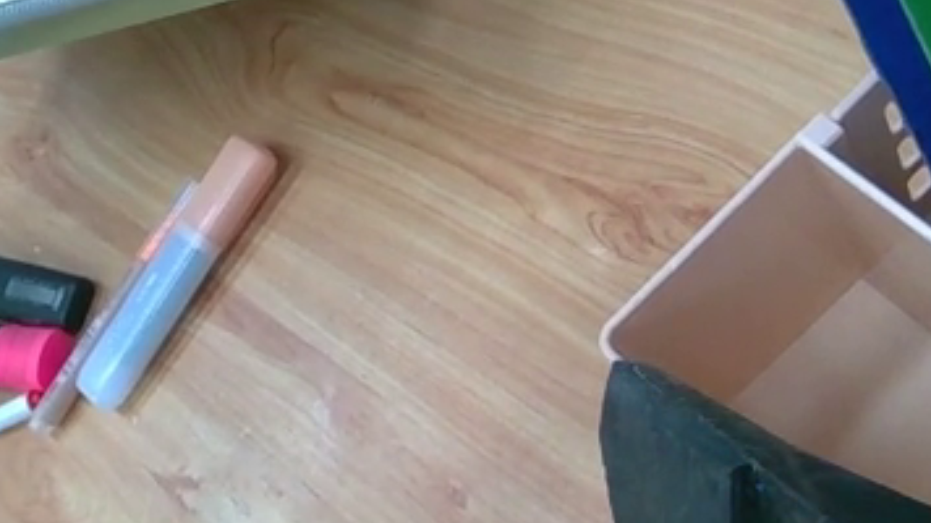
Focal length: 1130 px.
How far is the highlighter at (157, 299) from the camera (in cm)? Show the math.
True span: about 11.6 cm
Endpoints: (91, 399), (259, 146)
Span in the image = sqrt((259 - 91)^2 + (399 - 146)^2) = 304 px
Distance = focal length * true span / span in the image = 1130 * 11.6 / 304 = 43.1 cm
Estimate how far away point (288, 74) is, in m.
0.46
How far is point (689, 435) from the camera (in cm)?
11.0
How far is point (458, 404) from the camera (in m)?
0.36
